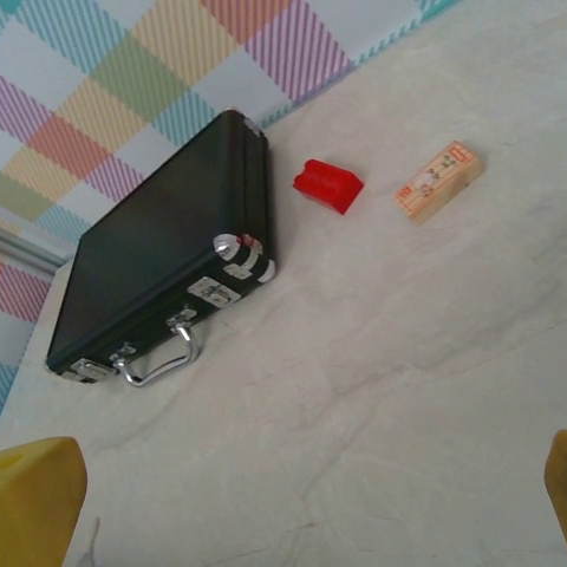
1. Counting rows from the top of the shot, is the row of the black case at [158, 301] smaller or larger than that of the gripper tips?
Smaller
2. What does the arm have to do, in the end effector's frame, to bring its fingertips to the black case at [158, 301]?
5.4in left / 5.0in down / 11.9in forward
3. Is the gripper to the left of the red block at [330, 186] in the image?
Yes
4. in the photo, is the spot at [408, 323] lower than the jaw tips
No
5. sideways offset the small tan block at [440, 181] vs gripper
3.5in right
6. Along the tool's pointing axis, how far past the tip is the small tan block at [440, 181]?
About 9.9in
